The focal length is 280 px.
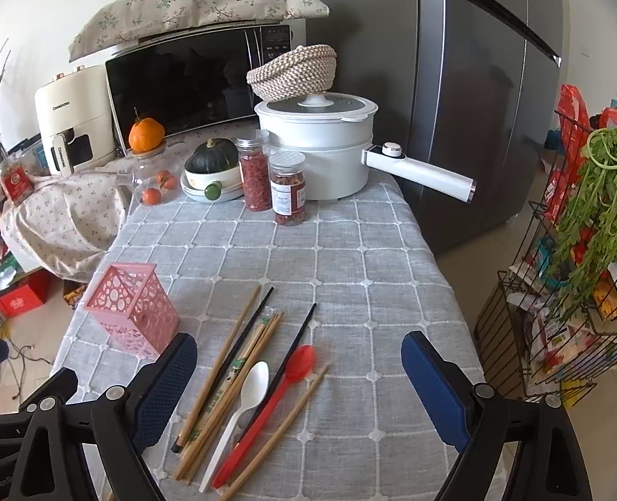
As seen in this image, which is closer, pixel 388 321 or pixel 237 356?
pixel 237 356

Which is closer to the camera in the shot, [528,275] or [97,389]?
[97,389]

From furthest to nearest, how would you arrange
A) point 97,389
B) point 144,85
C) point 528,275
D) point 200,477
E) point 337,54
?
1. point 337,54
2. point 144,85
3. point 528,275
4. point 97,389
5. point 200,477

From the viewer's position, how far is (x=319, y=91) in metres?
0.444

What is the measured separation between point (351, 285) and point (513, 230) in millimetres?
1063

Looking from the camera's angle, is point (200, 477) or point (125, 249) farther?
point (125, 249)

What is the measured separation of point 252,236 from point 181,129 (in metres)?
0.365

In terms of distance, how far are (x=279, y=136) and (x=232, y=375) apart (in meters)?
0.377

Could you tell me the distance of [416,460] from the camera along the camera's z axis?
0.643 feet

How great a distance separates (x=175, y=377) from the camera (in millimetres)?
86

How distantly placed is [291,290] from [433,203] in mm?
470

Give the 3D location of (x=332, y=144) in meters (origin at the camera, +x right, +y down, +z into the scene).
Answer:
(0.040, -0.179, 0.439)

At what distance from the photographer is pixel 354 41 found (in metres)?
0.578

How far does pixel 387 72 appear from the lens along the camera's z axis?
53.6cm

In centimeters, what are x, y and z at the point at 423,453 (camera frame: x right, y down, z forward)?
(11.7, 20.1, 20.1)

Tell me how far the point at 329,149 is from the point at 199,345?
36.3 cm

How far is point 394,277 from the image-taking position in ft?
1.272

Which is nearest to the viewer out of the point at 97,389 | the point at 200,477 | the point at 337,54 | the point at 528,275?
the point at 200,477

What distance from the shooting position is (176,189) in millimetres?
589

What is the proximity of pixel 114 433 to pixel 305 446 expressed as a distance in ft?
0.750

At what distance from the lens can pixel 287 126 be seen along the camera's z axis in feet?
1.390

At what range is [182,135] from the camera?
0.591 metres

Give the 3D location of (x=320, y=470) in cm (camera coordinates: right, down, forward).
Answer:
(1.3, 20.8, 19.9)
